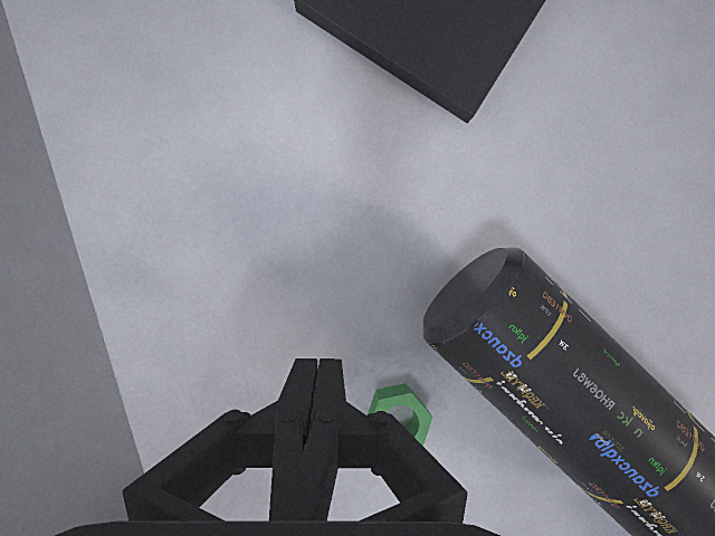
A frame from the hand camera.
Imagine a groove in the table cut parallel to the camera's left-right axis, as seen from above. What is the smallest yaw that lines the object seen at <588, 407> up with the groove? 43°
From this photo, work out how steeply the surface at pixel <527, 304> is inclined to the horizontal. 14°
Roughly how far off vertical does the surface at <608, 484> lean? 44°
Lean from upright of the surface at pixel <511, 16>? 90°
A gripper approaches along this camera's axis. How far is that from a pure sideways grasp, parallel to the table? 87°
